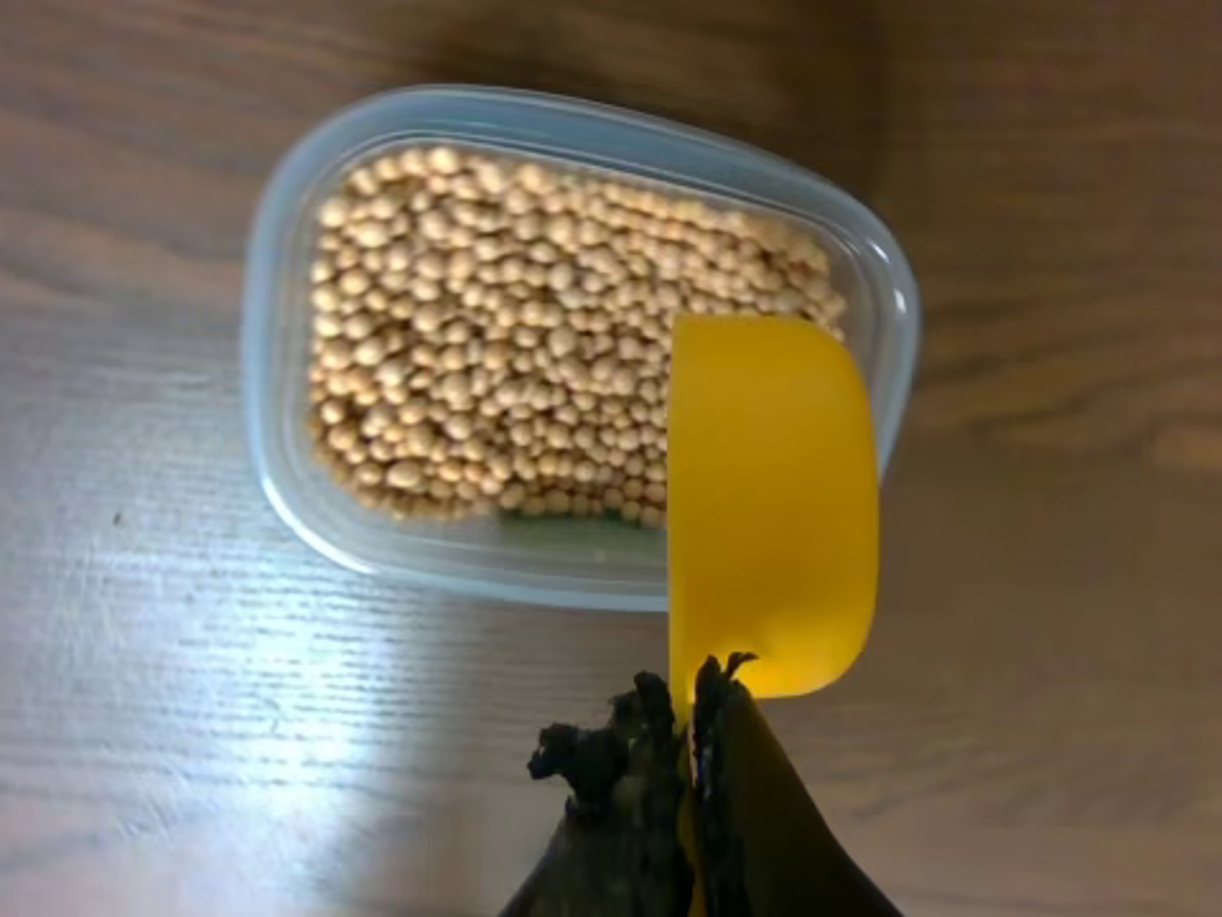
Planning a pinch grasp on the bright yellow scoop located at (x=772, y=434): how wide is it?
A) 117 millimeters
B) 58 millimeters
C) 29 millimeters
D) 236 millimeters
C
